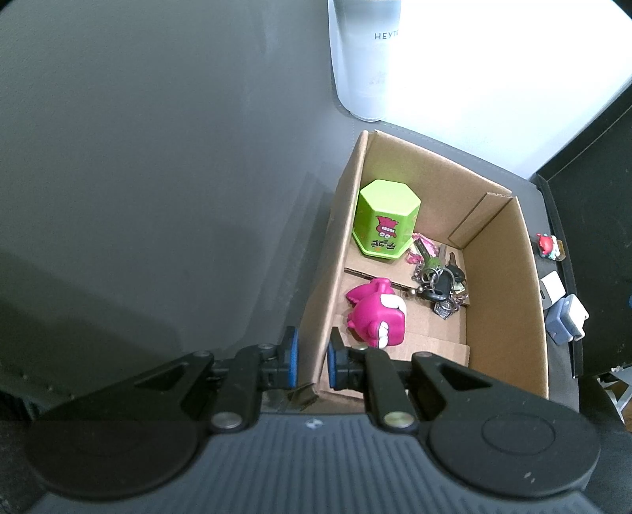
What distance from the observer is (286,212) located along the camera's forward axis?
0.261m

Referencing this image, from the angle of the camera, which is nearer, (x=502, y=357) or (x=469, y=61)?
(x=502, y=357)

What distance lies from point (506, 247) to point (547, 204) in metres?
0.262

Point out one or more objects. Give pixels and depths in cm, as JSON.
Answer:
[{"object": "pink toy", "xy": [375, 314], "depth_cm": 20.4}, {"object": "green hexagonal tub", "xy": [385, 220], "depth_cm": 23.4}, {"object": "dark tabletop", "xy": [158, 158], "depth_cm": 10.0}, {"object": "cardboard box", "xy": [498, 285], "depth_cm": 22.5}, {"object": "blue-and-white adapter", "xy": [567, 318], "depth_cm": 24.4}]

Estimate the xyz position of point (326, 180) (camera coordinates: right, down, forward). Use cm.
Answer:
(1.4, -8.8, 30.5)

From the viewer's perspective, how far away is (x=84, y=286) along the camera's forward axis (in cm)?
7.7

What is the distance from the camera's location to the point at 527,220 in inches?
13.73

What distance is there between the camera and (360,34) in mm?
253

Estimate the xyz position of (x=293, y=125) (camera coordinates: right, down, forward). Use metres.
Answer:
(-0.017, -0.118, 0.235)

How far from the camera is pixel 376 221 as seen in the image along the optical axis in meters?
0.236

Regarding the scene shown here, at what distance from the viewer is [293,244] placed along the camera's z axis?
26.1cm

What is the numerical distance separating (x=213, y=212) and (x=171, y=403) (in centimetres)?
10.9

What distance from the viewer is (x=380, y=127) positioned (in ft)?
1.219

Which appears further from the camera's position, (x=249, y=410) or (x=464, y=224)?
(x=464, y=224)

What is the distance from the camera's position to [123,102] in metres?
0.073

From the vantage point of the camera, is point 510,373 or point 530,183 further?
point 530,183

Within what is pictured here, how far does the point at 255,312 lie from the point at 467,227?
0.703ft

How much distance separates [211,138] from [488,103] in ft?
1.291
